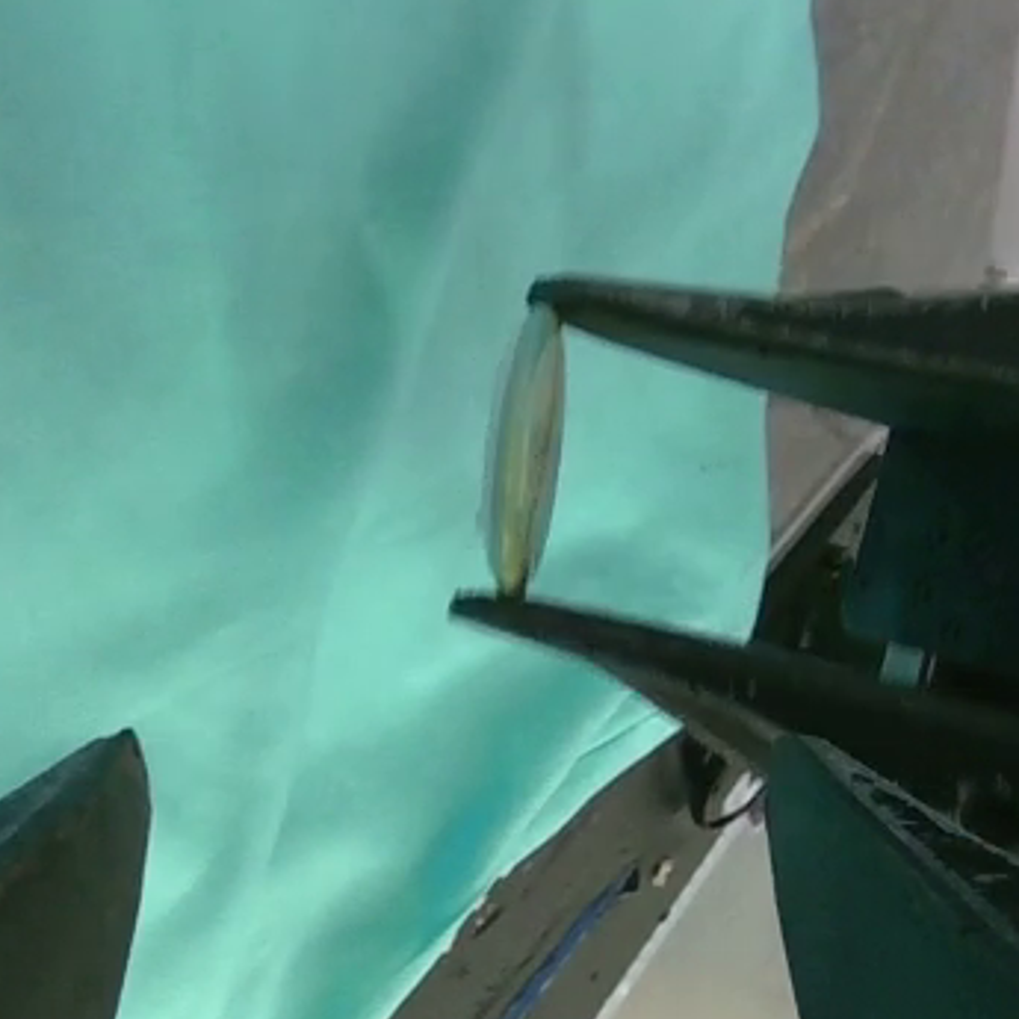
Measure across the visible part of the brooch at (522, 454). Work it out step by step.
True span ≈ 4.2 cm
Edge pixels: (507, 595), (540, 305)
Apparent span = sqrt((540 - 507)^2 + (595 - 305)^2) = 292 px
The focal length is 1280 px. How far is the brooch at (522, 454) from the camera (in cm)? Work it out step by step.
Depth = focal length * true span / apparent span = 1280 * 4.2 / 292 = 18.4 cm
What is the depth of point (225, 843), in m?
0.234
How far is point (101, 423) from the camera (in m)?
0.198
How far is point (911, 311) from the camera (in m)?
0.175
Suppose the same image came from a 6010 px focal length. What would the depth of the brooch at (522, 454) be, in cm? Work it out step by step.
Depth = focal length * true span / apparent span = 6010 * 4.2 / 292 = 86.4 cm
